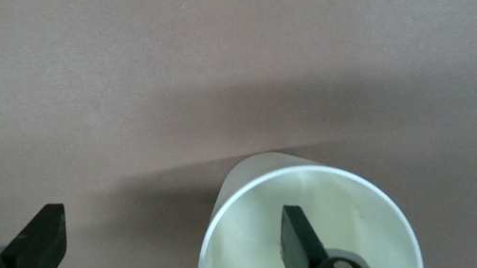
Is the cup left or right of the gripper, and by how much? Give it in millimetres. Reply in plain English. Measured sideways from the fingers, the position of the cup is 88 mm right.
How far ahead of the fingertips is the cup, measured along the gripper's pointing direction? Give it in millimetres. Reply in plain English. For the fingertips to be even with the cup, the arm must advance 15 mm.
